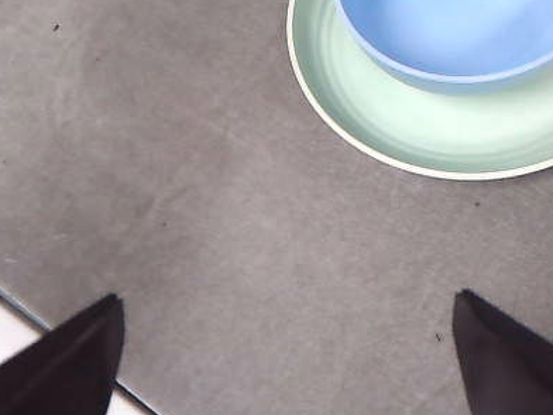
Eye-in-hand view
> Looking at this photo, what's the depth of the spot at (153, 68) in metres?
0.398 m.
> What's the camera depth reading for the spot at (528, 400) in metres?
0.093 m.
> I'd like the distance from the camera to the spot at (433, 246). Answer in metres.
0.330 m.
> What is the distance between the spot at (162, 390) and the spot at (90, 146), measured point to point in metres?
0.152 m.
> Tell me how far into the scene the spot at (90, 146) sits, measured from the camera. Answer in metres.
0.391 m.
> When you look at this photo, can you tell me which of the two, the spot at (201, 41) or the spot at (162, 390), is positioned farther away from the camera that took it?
The spot at (201, 41).
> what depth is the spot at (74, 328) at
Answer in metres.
0.108 m.
